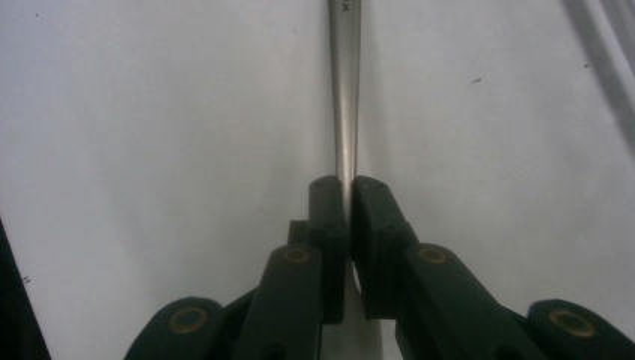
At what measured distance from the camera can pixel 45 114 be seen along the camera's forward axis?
135 millimetres

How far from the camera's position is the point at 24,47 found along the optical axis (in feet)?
0.445

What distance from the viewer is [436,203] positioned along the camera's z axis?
0.123m

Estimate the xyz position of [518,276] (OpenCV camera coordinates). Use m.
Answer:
(0.075, 0.036, 0.121)

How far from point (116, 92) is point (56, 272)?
79mm

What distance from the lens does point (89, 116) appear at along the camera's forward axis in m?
0.133

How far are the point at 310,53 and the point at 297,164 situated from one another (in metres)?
0.044

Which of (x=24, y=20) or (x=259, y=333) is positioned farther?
(x=24, y=20)

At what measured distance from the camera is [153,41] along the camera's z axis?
0.431 feet

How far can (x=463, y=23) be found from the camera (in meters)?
0.123

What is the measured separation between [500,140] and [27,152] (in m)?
0.191

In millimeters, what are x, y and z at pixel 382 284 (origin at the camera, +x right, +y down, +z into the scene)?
(14, 23, 72)

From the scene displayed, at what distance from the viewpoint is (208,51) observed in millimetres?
129

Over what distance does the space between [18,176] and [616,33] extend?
0.790 feet

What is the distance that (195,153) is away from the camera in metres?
0.130

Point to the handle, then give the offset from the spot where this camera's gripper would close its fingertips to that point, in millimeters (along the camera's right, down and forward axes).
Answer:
[345,90], offset (1, -37, -3)

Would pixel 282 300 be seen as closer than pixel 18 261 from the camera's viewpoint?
Yes
